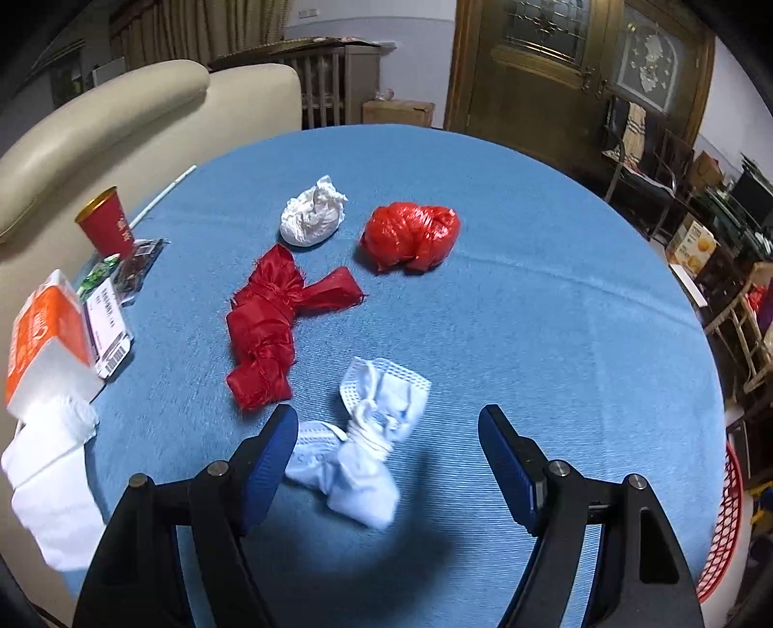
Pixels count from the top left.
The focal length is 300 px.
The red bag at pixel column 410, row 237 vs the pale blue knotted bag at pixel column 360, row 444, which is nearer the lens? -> pale blue knotted bag
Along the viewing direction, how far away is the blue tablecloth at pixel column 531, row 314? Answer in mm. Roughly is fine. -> 214
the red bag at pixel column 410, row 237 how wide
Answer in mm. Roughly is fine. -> 74
